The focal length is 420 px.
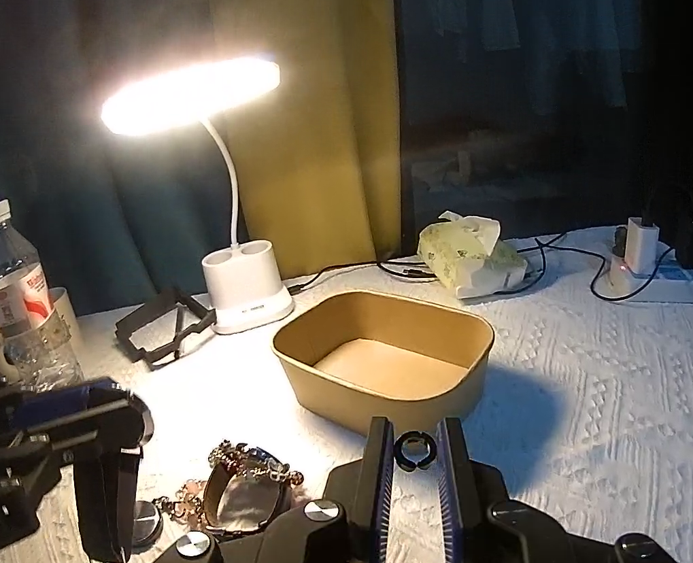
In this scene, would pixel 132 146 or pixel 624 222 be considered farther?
pixel 624 222

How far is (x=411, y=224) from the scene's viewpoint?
59.1 cm

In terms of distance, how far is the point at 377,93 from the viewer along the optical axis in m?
0.47

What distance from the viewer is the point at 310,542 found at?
0.222ft

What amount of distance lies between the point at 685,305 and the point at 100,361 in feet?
2.29

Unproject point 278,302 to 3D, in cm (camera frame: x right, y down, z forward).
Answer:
(-8.2, 2.5, 49.7)

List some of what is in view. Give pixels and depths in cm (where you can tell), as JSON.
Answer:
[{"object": "power strip", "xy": [664, 277], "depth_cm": 37.2}, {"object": "watch strap", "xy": [105, 507], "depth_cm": 14.2}, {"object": "tissue pack", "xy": [474, 255], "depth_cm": 43.4}, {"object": "lit white desk lamp", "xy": [245, 282], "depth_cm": 49.6}, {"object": "tan box", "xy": [381, 351], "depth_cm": 37.7}, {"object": "small black ring", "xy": [415, 452]}]

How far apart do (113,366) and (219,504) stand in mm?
279

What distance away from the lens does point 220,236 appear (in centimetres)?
56.6

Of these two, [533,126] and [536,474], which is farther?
[533,126]

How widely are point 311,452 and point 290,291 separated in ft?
0.90

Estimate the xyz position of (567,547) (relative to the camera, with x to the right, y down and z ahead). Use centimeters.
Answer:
(3.9, 4.8, 5.7)

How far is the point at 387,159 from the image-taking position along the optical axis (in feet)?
1.71

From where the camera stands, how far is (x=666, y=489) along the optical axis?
180mm

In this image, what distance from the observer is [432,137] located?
1.820 ft

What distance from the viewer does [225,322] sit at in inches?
18.44

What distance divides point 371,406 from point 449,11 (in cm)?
59.6

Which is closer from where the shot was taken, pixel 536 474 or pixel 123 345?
pixel 536 474
